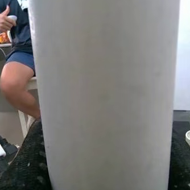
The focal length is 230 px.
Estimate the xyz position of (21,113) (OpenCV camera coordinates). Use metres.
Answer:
(-0.366, 0.092, 1.120)

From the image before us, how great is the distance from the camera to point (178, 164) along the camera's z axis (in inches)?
2.47

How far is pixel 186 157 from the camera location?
64 millimetres

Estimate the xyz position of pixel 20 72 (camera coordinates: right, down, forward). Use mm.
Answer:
(-328, -98, 995)

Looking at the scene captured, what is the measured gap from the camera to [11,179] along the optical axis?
56 millimetres

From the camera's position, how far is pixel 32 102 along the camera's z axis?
102.5cm

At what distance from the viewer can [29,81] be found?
102.0 cm

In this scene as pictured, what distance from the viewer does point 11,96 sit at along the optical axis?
3.227 ft

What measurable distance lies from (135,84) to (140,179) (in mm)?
23

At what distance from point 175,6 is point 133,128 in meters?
0.031

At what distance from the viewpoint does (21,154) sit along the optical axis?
6.3 centimetres

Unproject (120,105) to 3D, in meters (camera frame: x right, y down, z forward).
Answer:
(0.006, 0.003, 0.053)

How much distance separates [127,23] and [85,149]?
0.030m

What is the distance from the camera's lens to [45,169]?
60 mm

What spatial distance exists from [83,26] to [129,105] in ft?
0.068

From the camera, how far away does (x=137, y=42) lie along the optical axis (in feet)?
0.177

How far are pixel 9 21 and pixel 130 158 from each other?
1077 mm
